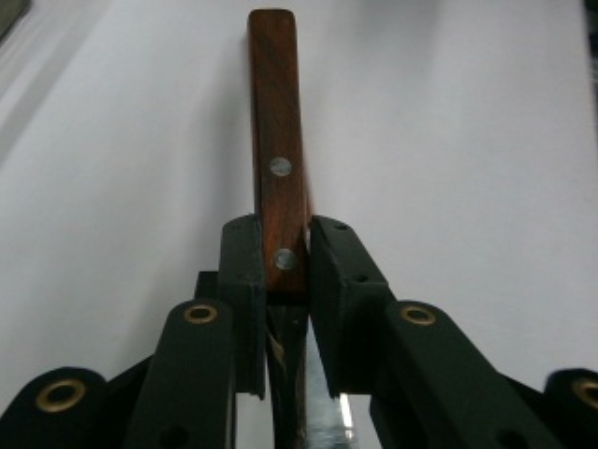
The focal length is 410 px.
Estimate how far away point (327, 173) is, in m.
0.158
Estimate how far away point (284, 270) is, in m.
0.090
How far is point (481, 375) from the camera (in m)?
0.052
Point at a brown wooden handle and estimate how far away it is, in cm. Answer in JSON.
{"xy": [279, 191], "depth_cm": 9.6}
